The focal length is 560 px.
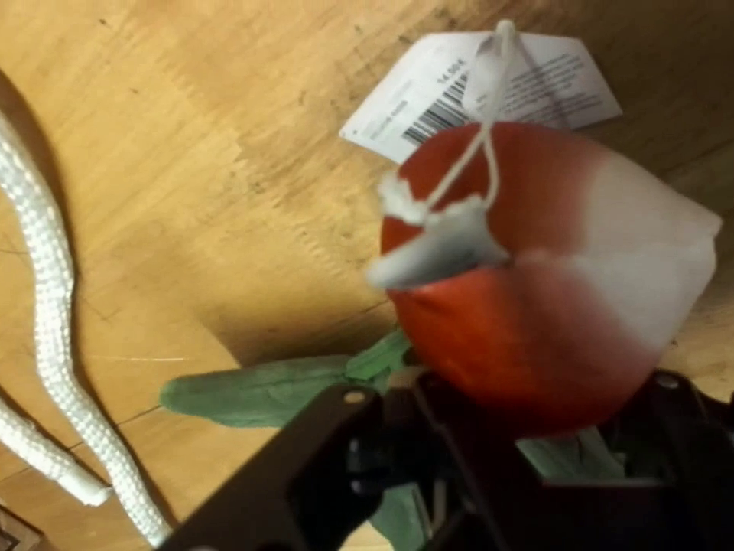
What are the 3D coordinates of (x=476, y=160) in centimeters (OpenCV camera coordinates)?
(2.2, -2.3, 10.8)

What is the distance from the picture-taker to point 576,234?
9.8cm

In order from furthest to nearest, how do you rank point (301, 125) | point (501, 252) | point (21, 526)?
1. point (21, 526)
2. point (301, 125)
3. point (501, 252)

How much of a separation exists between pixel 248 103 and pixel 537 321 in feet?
0.383

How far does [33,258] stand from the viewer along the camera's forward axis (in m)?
0.227

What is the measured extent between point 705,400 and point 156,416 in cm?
25.0

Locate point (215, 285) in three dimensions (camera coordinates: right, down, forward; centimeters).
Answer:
(-5.8, 0.4, 22.4)

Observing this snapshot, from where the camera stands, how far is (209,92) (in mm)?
176

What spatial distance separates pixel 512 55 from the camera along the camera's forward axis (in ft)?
0.418

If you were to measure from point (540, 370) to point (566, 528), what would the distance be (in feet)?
0.108

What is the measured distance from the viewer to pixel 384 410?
0.124 metres

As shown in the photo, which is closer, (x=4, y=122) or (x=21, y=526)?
(x=4, y=122)

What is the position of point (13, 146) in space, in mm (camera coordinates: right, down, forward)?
(-115, -42, 195)

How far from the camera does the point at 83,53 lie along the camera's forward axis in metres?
0.182

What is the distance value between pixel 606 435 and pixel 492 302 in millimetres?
64

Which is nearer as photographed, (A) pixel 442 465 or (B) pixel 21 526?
(A) pixel 442 465

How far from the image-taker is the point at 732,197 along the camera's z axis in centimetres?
14.5

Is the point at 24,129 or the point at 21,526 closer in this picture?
the point at 24,129

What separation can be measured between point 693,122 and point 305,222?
12.0 centimetres

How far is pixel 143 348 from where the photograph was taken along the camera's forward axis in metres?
0.260

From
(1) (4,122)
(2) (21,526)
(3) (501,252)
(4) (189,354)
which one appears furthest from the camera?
(2) (21,526)

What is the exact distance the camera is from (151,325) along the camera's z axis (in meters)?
0.249

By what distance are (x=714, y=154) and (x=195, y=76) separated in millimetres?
149
